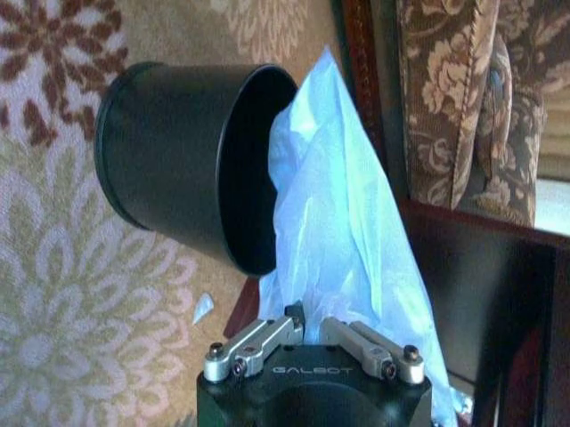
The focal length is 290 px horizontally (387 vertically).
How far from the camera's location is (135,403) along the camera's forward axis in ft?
1.869

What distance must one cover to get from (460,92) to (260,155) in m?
0.636

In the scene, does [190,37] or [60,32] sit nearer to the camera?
[60,32]

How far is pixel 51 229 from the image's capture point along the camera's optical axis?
40.7 centimetres

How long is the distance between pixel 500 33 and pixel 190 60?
1309mm

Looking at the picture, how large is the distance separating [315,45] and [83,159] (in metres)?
0.713

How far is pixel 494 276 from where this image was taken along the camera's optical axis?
0.647 m

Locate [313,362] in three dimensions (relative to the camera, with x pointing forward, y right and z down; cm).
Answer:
(13.8, 1.1, 5.2)

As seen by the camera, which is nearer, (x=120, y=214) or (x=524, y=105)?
(x=120, y=214)

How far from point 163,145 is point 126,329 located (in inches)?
12.01

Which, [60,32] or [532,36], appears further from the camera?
[532,36]

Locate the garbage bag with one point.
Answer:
(342, 223)

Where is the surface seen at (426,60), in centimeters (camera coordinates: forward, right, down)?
(77.5, 36.7, -31.6)

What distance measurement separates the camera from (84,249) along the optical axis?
1.471 ft

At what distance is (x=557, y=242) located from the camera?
620 mm

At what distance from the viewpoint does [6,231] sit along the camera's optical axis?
368 mm

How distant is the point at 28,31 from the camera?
1.177 ft

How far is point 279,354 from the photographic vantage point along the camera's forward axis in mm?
148
